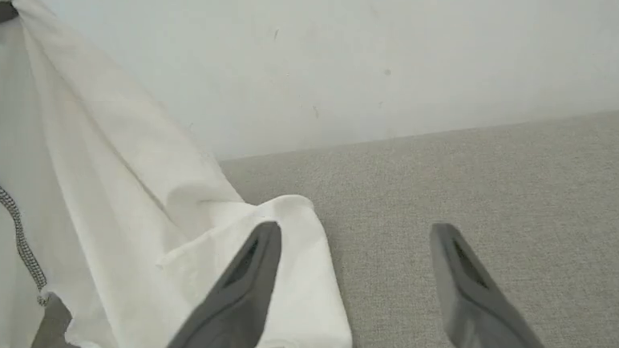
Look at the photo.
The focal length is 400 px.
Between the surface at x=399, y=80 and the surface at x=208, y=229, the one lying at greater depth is the surface at x=399, y=80.
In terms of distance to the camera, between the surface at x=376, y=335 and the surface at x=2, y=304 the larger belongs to the surface at x=2, y=304.
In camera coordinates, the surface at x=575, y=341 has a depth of 8.4 inches.
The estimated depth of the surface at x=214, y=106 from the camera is 26.5 inches.
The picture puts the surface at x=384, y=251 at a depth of 12.1 inches.
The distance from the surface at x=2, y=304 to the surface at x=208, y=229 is 5.8 inches.
